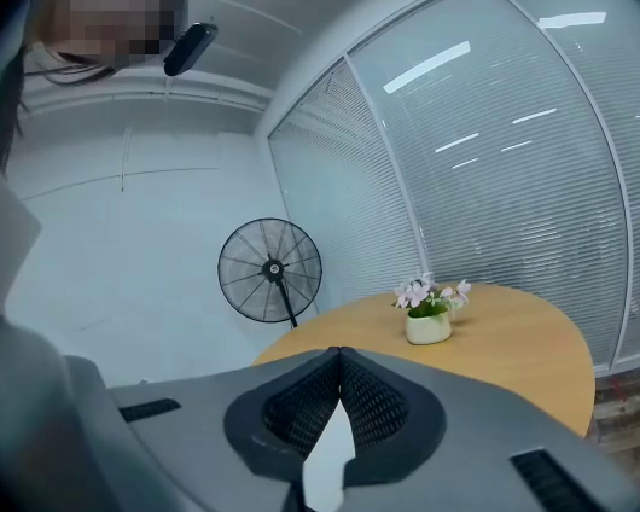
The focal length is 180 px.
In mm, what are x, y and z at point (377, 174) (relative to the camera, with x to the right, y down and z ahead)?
(332, -486, 991)

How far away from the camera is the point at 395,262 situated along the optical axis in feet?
3.38

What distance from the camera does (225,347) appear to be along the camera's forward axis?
129.0cm

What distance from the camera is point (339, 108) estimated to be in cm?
105.1

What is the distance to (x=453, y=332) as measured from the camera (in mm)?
400

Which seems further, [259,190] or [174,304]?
[259,190]

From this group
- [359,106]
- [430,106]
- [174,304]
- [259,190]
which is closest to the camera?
[430,106]

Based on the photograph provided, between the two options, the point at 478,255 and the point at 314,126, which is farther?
the point at 314,126

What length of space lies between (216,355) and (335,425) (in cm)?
136.7

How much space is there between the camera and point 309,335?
717mm

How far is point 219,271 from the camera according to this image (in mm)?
1149

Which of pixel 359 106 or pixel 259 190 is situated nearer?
pixel 359 106

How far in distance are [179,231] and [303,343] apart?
4.437 ft

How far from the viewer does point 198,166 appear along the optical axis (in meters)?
1.46

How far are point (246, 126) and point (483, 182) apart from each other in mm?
2322

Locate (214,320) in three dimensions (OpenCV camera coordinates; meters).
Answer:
(-0.834, 0.500, 1.301)

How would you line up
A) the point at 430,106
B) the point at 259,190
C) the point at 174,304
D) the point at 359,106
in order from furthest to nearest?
the point at 259,190, the point at 174,304, the point at 359,106, the point at 430,106

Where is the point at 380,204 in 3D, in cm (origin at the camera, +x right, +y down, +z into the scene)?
(35.9, -30.7, 102.2)

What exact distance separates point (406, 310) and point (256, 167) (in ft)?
6.24

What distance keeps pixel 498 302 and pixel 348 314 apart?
606 mm

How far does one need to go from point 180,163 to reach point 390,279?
2.00 m

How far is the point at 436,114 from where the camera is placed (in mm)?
668

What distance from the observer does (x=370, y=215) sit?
1090mm
